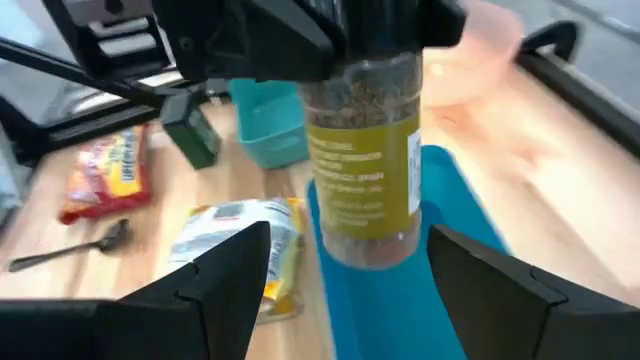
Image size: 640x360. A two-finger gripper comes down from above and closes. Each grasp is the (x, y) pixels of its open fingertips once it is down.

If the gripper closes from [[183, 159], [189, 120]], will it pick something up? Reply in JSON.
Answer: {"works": false, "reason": "finger_hits_object"}

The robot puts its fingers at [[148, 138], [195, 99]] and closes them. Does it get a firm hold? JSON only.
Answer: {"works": false, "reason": "slips"}

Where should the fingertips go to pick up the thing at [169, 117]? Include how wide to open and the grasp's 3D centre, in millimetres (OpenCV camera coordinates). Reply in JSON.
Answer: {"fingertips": [[161, 135], [217, 118]], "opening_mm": 77, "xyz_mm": [-168, -70, 414]}

